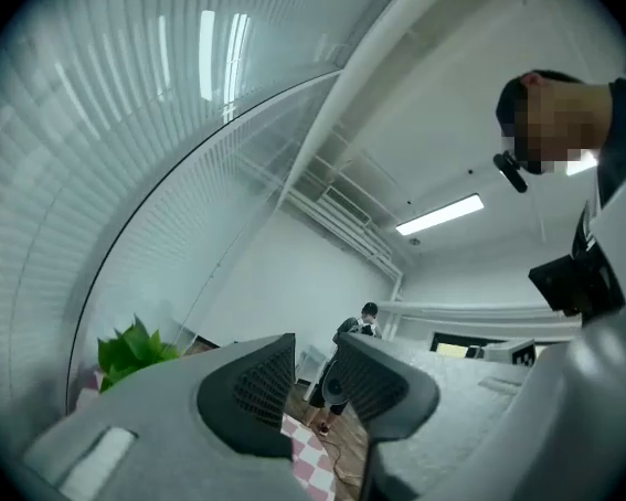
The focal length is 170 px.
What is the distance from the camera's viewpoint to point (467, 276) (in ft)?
6.939

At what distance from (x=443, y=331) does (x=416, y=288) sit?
3.099 feet

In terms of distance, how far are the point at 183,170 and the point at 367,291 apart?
11.197 feet

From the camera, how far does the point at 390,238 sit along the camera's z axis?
3129mm

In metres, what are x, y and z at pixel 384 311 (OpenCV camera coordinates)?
(1.506, 1.293, 3.201)

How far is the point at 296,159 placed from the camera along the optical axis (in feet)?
5.000

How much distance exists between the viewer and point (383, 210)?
2.740 metres

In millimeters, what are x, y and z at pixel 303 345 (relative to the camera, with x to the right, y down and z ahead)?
(-175, 1593, 2540)

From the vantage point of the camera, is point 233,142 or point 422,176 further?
point 422,176

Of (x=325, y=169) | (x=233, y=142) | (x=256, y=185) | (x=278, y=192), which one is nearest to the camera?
(x=233, y=142)

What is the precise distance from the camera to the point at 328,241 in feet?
10.300

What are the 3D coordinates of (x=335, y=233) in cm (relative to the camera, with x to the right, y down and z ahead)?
(39.5, -31.0, 296.4)

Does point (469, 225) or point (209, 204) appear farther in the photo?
point (469, 225)

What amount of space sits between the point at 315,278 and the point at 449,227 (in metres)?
2.447

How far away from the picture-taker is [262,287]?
7.975 ft

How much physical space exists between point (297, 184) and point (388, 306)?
2.802m

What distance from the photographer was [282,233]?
2740mm

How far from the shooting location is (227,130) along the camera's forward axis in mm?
394

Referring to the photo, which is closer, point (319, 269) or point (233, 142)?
point (233, 142)

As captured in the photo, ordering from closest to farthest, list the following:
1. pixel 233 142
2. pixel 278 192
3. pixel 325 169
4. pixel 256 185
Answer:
pixel 233 142 < pixel 256 185 < pixel 278 192 < pixel 325 169

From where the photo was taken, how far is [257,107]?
43.0 cm

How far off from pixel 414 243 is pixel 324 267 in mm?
1611

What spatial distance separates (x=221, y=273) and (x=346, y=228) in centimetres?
203.5
